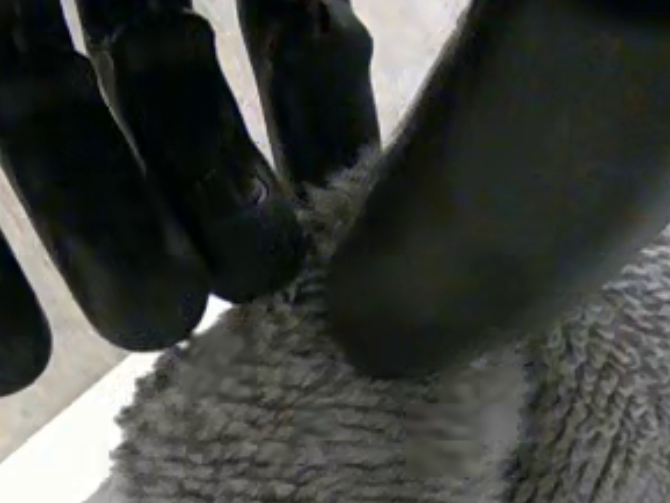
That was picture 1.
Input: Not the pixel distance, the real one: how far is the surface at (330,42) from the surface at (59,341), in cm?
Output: 51.6
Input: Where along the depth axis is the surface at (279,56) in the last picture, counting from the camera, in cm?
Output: 15.1
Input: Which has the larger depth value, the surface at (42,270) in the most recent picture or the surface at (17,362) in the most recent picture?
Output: surface at (42,270) in the most recent picture
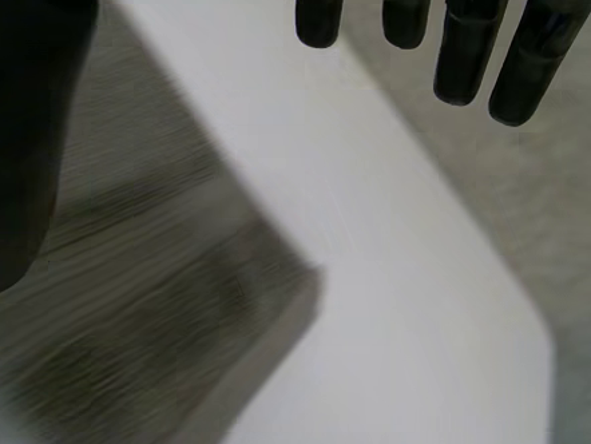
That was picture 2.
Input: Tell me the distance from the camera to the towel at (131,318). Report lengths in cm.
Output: 24.0
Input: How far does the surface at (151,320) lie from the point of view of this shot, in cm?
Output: 24.7
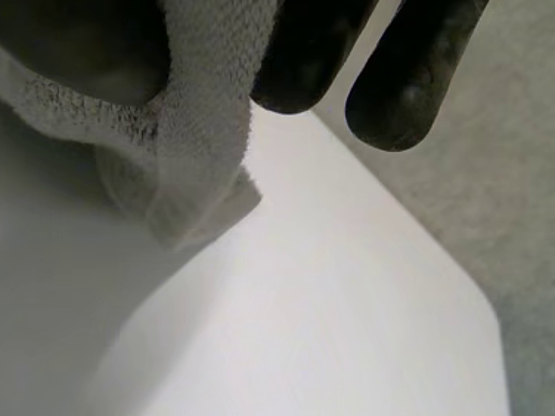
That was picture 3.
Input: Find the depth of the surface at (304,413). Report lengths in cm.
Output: 32.2
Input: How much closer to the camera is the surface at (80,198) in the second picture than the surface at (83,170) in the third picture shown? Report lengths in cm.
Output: 5.9
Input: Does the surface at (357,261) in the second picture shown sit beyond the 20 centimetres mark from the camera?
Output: Yes
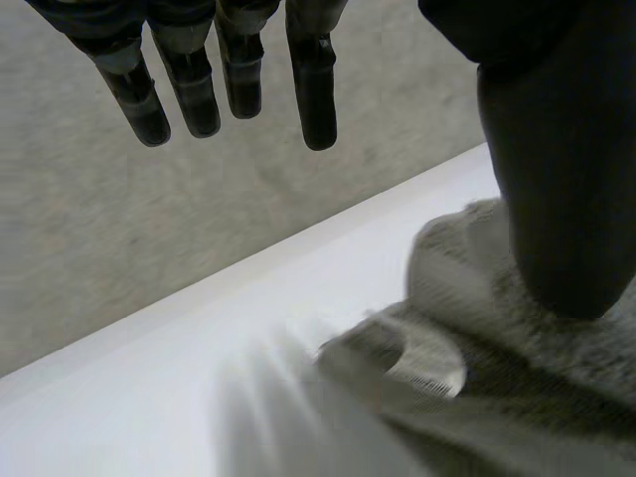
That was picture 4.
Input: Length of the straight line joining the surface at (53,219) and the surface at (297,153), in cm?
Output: 38.1
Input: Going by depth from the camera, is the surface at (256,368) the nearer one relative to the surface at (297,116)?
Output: Yes
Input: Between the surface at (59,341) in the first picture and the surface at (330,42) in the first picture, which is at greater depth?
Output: surface at (59,341) in the first picture
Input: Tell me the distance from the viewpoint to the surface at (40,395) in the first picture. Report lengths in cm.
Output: 60.6
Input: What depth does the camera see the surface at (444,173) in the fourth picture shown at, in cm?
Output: 65.6
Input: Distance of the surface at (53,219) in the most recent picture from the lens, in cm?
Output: 55.4
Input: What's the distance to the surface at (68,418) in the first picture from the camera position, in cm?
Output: 58.5
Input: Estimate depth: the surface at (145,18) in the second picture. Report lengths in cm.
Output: 37.4
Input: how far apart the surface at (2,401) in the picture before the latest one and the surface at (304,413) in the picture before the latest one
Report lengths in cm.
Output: 16.8
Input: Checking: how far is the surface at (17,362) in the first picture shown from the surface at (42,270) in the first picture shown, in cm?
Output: 52.6
